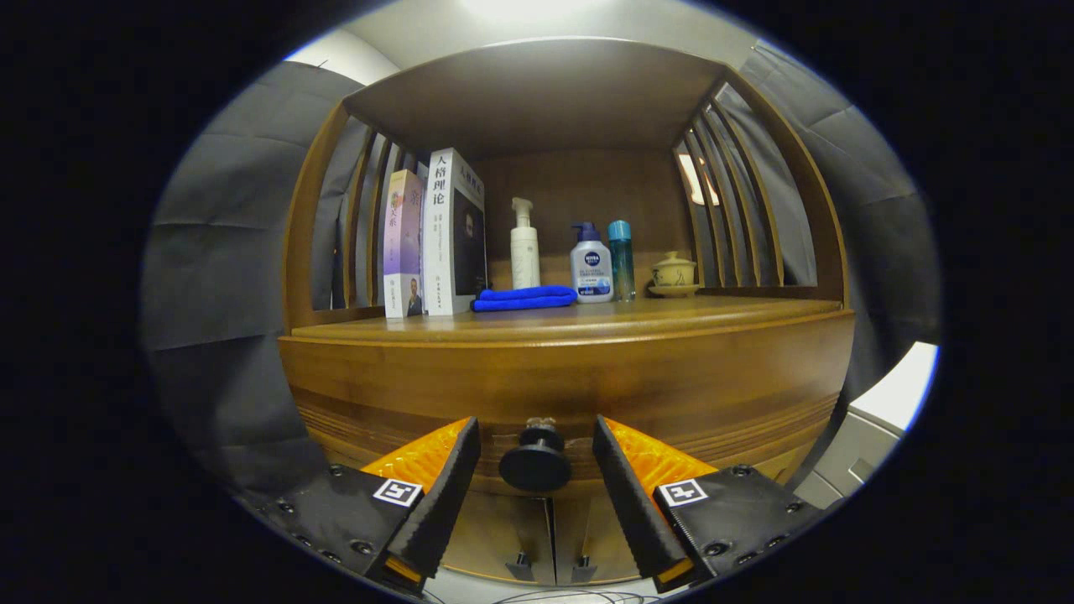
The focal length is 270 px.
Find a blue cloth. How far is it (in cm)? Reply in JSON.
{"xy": [550, 296], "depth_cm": 35.7}
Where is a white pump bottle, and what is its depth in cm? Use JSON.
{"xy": [523, 233], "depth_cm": 40.1}
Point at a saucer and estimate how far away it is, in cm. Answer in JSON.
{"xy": [665, 290], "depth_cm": 40.8}
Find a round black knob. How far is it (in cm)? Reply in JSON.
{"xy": [534, 466], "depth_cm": 11.7}
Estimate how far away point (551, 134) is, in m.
0.42
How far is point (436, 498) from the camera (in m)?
0.06
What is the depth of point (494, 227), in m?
0.51
